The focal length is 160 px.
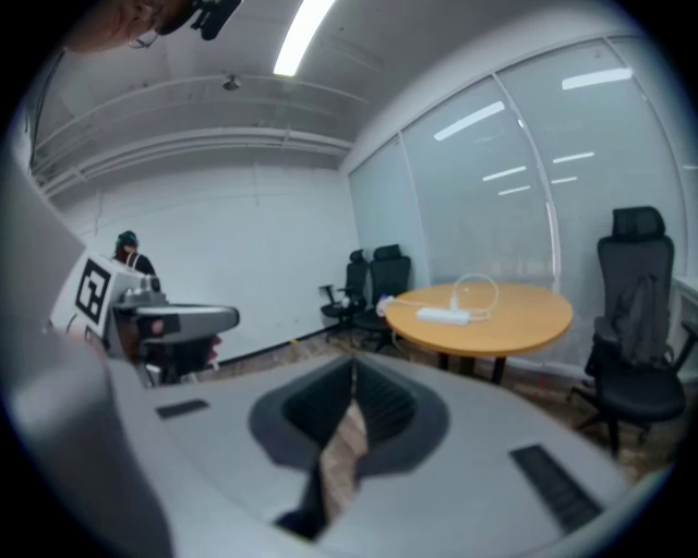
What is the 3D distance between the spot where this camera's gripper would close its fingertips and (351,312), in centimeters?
203.3

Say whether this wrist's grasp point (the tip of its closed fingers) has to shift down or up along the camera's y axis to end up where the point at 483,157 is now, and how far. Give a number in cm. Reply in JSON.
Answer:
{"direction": "up", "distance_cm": 94.2}

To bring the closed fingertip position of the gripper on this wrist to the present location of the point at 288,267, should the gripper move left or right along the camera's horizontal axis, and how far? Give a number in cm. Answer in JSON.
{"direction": "left", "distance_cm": 87.3}

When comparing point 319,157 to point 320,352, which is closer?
point 320,352

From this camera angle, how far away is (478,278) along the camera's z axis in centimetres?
116.2

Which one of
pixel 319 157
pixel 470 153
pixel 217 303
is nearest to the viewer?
pixel 470 153

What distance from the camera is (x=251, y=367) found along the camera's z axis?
5.329 ft

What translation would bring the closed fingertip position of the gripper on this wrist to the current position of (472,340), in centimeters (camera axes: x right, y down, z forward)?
(39.3, 15.8, 33.3)

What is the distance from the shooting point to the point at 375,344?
184.0cm

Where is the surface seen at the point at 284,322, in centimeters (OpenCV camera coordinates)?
(-94.8, 65.1, 212.4)

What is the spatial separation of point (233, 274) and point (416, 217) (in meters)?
2.223

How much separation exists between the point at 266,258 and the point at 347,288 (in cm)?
113.0

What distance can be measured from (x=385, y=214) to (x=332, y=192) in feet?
3.588

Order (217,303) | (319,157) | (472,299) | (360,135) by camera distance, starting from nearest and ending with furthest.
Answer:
(472,299), (217,303), (360,135), (319,157)

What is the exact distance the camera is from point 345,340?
6.837 ft

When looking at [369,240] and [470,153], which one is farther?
[369,240]

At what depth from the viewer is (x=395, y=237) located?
1.849 metres

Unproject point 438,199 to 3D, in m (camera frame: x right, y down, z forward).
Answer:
(0.774, -0.676, 1.305)

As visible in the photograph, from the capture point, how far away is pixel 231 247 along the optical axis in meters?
1.785

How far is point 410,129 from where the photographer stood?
4.265 feet

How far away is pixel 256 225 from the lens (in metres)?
1.935

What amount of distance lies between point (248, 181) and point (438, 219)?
2396mm

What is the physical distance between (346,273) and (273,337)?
4.697 ft

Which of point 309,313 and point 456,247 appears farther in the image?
point 309,313

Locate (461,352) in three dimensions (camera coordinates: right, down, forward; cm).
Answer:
(32.9, 23.5, 41.6)

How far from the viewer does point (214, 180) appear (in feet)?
5.287

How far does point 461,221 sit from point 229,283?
2.572m
